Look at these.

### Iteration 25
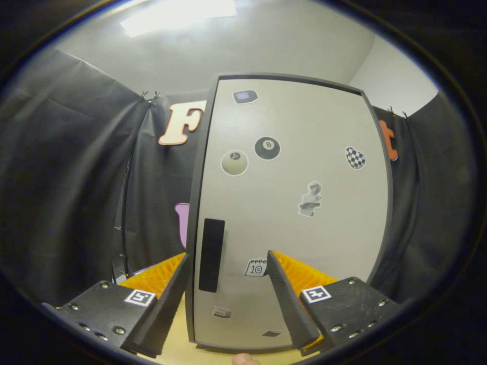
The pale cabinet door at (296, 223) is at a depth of 10 in.
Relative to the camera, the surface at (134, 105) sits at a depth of 31 in.
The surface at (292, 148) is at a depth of 11 in.

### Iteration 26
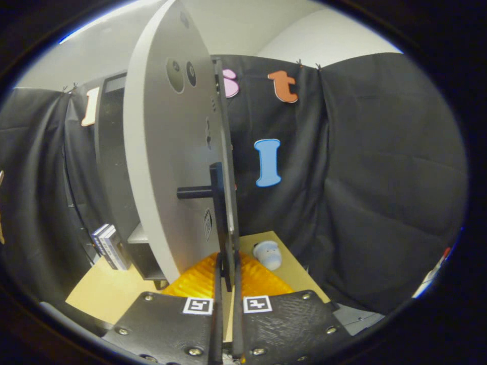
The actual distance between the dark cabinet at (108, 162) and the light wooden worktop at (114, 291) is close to 26 in.
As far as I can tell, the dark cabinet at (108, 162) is 14 in from the camera.
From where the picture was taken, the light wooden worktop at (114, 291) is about 16 in away.
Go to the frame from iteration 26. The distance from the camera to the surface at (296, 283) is 22 in.
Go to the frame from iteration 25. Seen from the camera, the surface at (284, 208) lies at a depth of 10 in.

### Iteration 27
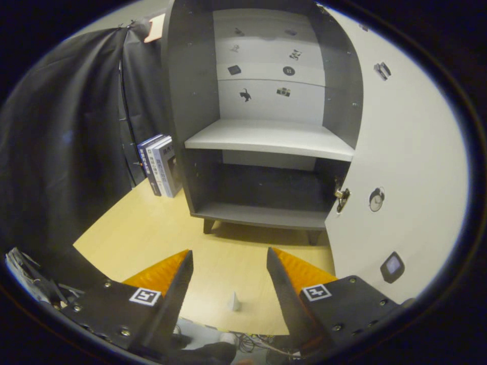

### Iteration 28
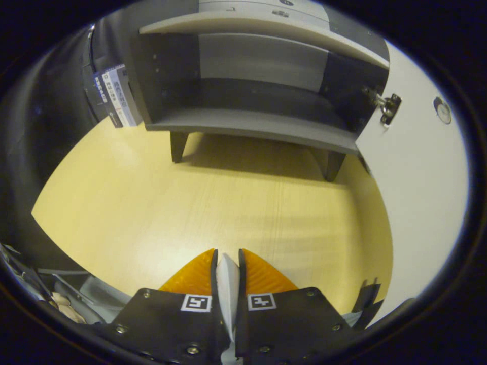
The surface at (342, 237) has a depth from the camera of 10 in.
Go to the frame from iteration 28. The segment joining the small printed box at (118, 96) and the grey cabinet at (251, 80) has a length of 15 in.
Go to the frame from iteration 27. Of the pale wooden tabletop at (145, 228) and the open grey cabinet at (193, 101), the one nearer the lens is the open grey cabinet.

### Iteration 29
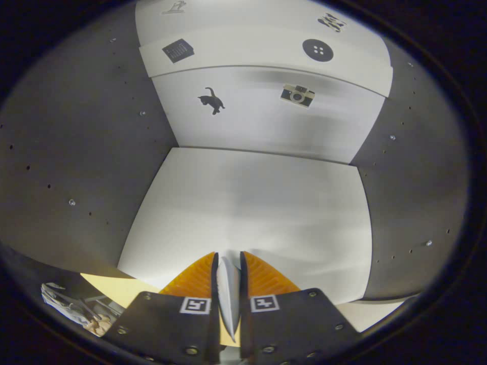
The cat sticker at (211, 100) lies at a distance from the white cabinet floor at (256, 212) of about 8 in.
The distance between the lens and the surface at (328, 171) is 10 in.

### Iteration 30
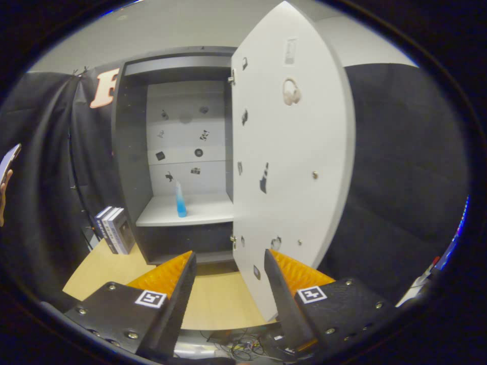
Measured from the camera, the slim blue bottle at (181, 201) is 20 in away.
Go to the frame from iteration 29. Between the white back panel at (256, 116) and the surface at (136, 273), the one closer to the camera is the surface at (136, 273).
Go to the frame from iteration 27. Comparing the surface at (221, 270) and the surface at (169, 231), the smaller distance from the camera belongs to the surface at (221, 270).
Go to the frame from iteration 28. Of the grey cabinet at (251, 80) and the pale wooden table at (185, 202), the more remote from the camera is the grey cabinet.
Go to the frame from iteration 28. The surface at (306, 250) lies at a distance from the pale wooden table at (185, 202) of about 9 in.
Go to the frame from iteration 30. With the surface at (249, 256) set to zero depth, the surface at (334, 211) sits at -10 in.
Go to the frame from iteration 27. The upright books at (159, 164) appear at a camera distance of 22 in.
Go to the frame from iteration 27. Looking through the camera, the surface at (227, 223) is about 20 in away.
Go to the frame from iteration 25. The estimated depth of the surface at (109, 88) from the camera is 21 in.
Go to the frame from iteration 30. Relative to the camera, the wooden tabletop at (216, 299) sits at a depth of 18 in.
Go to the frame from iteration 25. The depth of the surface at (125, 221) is 30 in.
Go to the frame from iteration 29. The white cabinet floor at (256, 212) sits 8 in from the camera.
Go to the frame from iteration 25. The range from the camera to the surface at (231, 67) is 43 in.
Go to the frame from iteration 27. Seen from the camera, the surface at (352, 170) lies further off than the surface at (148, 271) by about 7 in.
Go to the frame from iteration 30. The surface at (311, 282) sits 3 in from the camera.
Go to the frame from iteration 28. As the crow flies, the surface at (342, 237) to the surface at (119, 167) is 20 in.
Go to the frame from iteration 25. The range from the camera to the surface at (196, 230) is 11 in.
